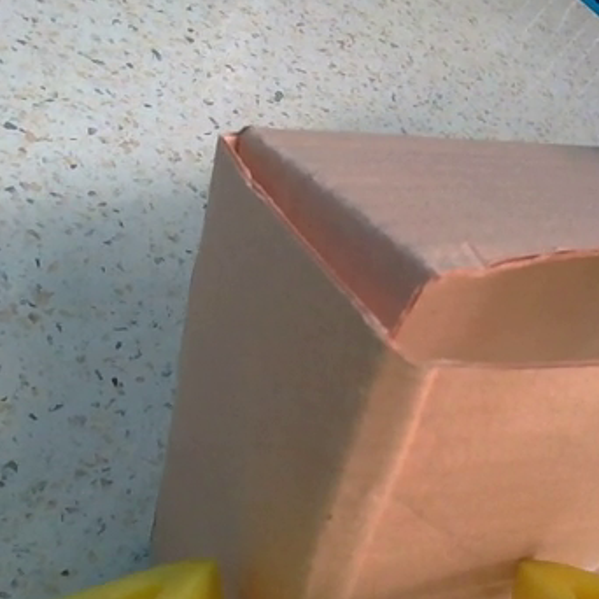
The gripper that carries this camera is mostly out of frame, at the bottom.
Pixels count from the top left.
The distance separating the paper box near (375, 507) from the fingertips is 3 cm.
